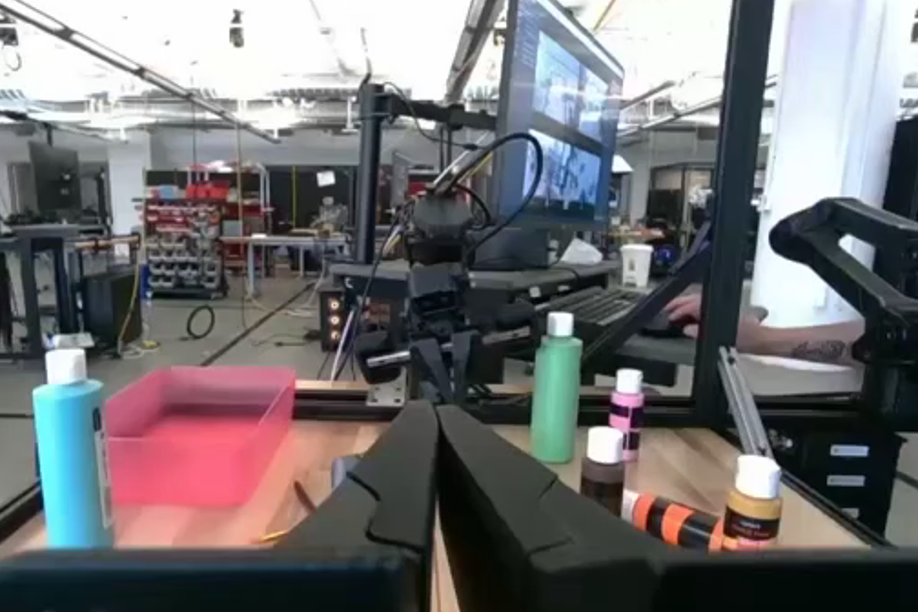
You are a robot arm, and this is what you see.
Is the blue bottle at 70,419 still farther away than 140 millimetres along the line the tool tip is pointing?
Answer:
yes
Sideways distance, fingertips to the blue bottle at 70,419? A rough figure will do.
Answer:
199 millimetres to the left
